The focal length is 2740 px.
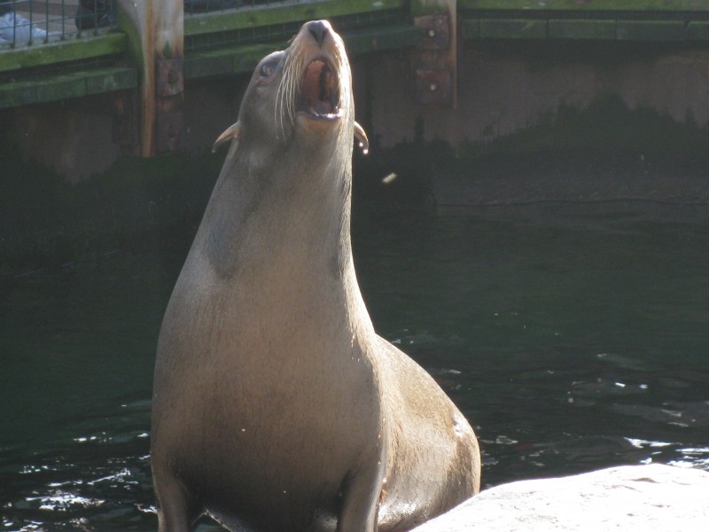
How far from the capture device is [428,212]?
21.5 metres

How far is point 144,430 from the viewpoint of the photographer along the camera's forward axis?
12.9m

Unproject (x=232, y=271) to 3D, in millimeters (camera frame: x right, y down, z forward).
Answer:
(-364, 17, 8187)

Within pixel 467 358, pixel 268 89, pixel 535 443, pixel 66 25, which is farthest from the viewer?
pixel 66 25

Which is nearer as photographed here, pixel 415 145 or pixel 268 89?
pixel 268 89

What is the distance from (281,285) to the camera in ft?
26.6

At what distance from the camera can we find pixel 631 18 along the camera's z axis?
21.3 meters

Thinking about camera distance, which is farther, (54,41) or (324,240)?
(54,41)

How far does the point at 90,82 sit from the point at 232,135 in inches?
328

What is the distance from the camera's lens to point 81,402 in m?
13.7

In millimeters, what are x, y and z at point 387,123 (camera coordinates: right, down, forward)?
(267, -1143, 22031)

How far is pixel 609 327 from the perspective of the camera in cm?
1631

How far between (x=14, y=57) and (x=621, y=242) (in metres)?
5.56

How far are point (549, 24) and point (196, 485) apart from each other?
1314 centimetres

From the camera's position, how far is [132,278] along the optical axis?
1778 centimetres

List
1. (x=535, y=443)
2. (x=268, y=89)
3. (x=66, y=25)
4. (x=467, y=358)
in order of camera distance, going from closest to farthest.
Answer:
1. (x=268, y=89)
2. (x=535, y=443)
3. (x=467, y=358)
4. (x=66, y=25)

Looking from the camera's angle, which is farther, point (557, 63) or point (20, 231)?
point (557, 63)

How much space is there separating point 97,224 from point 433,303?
2.75 m

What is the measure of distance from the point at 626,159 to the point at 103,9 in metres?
5.70

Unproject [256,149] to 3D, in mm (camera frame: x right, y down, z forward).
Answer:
(-294, -350, 8242)

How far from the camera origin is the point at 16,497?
36.4 ft

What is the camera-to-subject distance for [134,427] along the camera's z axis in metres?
12.9

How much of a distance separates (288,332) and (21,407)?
18.6 feet
